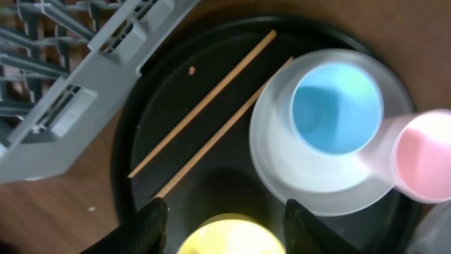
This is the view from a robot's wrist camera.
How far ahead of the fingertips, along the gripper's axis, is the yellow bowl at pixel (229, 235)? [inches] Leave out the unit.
5
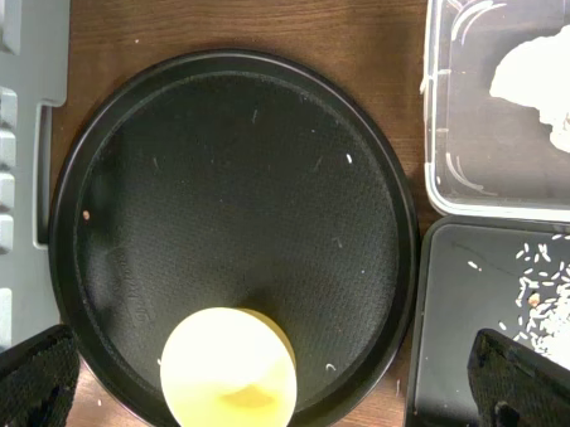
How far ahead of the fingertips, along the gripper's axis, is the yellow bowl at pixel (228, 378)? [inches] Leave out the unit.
8
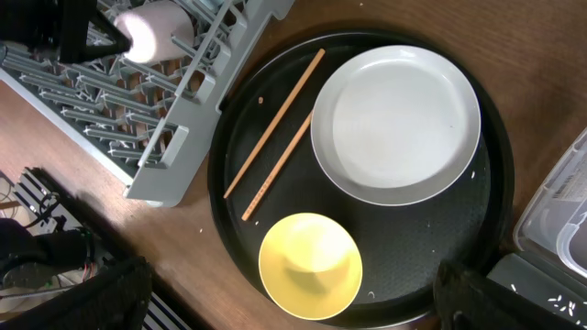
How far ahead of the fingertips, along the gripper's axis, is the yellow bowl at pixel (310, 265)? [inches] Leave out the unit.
9
